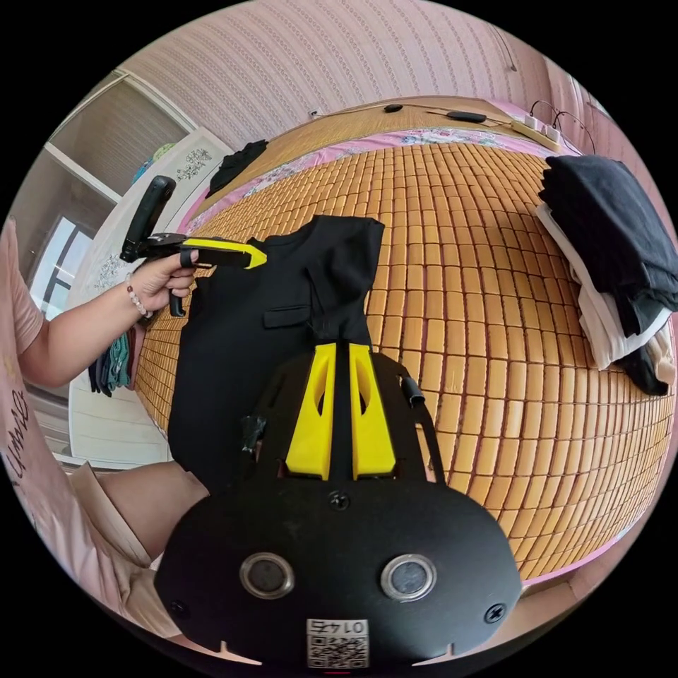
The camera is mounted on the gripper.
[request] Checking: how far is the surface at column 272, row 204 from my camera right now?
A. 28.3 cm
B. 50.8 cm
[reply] B. 50.8 cm
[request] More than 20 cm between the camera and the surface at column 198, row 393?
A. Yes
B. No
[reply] A. Yes
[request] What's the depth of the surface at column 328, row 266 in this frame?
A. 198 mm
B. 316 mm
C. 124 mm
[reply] B. 316 mm
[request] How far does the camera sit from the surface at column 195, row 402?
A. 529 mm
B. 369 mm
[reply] B. 369 mm
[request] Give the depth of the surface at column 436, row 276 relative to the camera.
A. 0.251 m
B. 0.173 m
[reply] A. 0.251 m
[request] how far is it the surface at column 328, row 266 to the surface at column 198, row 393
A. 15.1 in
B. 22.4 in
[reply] A. 15.1 in
